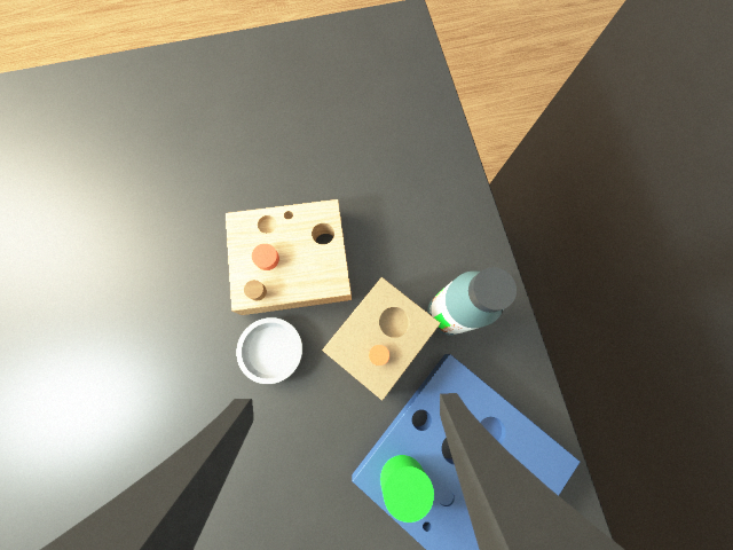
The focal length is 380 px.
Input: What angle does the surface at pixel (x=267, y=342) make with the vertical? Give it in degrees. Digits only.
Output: 90
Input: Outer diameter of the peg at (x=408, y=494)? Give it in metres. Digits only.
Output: 0.04
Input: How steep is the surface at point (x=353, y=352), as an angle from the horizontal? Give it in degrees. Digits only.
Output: 0
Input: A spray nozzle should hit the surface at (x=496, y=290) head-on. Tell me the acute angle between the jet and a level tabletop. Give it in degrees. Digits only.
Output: 90
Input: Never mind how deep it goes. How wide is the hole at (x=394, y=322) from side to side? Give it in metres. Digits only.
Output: 0.03
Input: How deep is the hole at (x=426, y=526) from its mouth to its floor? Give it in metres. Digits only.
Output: 0.01
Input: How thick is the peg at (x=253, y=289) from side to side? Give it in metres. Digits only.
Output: 0.02
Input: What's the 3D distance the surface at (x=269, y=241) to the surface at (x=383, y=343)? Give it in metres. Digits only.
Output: 0.15
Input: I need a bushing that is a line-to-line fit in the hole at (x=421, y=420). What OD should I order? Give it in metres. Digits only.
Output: 0.02
